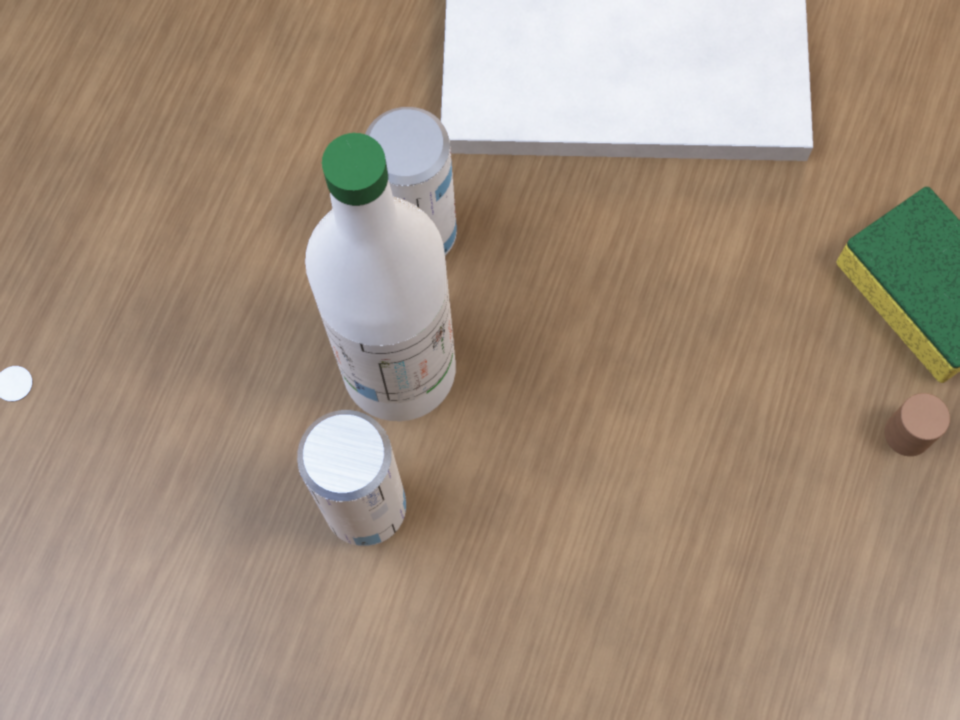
Find the distance between the cylinder at 917,424 and the camera.
[1] 163.1cm [2] 47.2cm [3] 87.8cm
Answer: [3] 87.8cm
Give me the range from the camera to the coin at 15,383.
[1] 41.6cm [2] 62.4cm [3] 93.7cm [4] 27.7cm
Answer: [3] 93.7cm
what is distance of the sponge at 913,277 to the camera
[1] 60.5cm [2] 40.0cm [3] 91.4cm [4] 138.3cm
Answer: [3] 91.4cm
